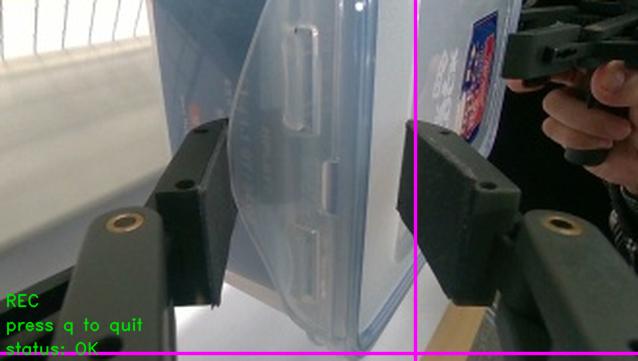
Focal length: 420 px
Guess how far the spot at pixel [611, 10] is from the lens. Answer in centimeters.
25.2
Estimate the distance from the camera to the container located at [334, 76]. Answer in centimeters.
9.6
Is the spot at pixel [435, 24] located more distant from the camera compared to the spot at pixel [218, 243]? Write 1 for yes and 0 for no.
1
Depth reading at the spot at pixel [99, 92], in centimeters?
35.0
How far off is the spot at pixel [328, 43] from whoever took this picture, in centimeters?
9.3
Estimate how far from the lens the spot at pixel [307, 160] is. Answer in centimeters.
10.6
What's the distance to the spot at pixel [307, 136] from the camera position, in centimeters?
10.3
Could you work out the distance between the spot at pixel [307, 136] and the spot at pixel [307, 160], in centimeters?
0.6
